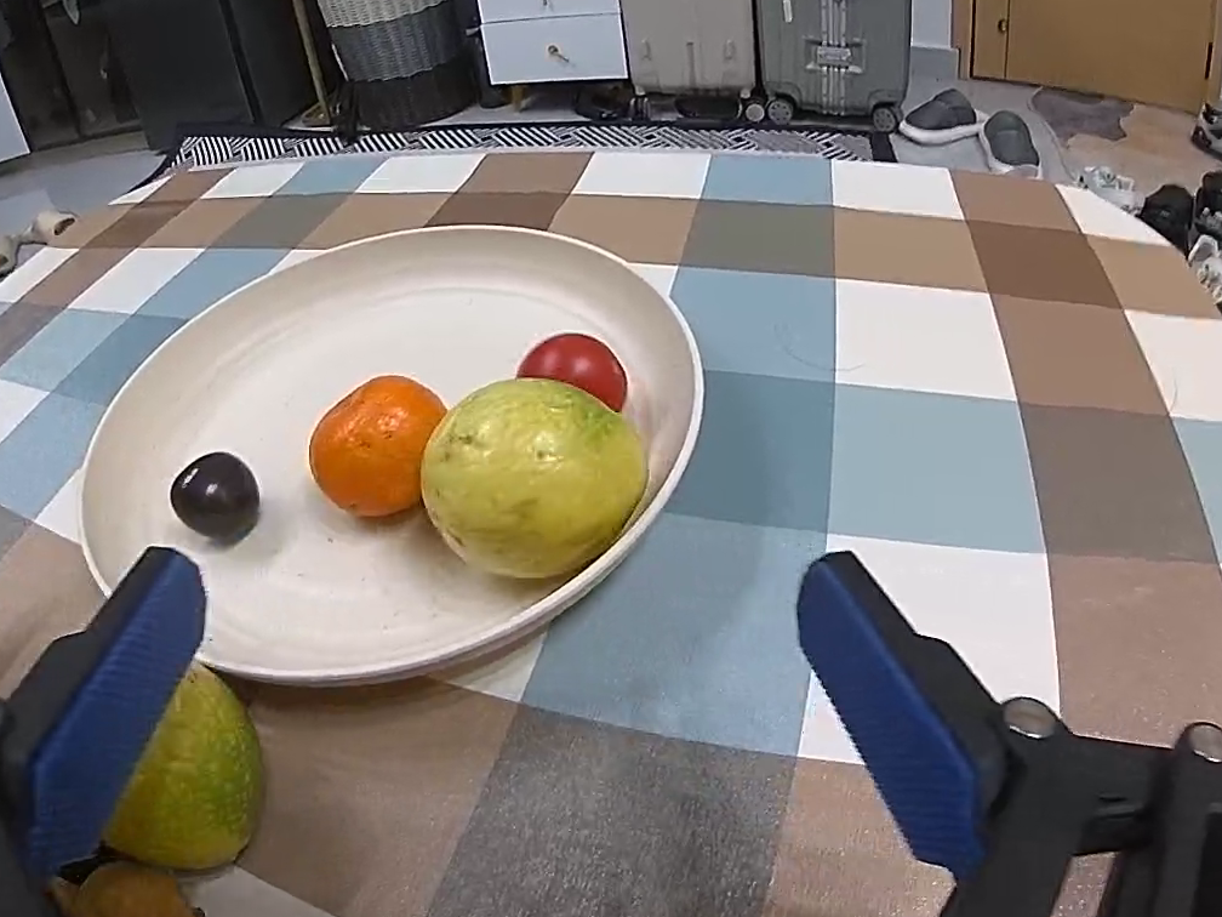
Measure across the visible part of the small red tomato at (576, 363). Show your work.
Physical span ≈ 2.9 cm
Opposite edges: (533, 348), (627, 381)
Span in pixels = √((627 − 533)² + (381 − 348)²) = 100 px
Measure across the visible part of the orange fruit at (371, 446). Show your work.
Physical span ≈ 3.9 cm
Opposite edges: (352, 513), (393, 376)
Span in pixels = √((393 − 352)² + (513 − 376)²) = 143 px
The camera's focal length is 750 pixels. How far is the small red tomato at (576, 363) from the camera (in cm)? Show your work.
Distance = focal length × physical span / span in pixels = 750 × 2.9 / 100 = 21.8 cm
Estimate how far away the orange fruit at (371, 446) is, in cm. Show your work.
Distance = focal length × physical span / span in pixels = 750 × 3.9 / 143 = 20.5 cm
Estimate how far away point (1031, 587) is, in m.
0.15
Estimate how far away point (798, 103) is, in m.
1.49
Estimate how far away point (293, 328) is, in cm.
28.9
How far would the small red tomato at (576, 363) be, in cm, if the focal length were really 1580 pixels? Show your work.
Distance = focal length × physical span / span in pixels = 1580 × 2.9 / 100 = 45.8 cm
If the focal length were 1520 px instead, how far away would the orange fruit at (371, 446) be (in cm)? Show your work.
Distance = focal length × physical span / span in pixels = 1520 × 3.9 / 143 = 41.5 cm
